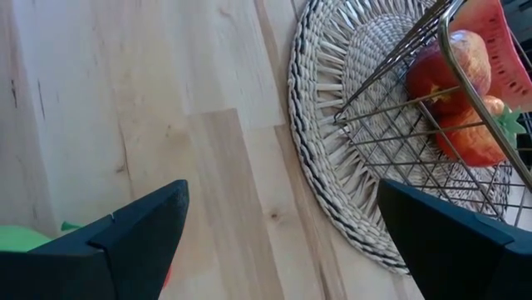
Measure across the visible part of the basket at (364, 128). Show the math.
Physical size ~ 12.9 cm
Opposite edges: (301, 161), (473, 88)
Apparent size = sqrt((473 - 301)**2 + (161 - 88)**2) = 187 px
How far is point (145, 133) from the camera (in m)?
0.188
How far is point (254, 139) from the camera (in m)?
0.223
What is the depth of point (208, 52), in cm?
22.0
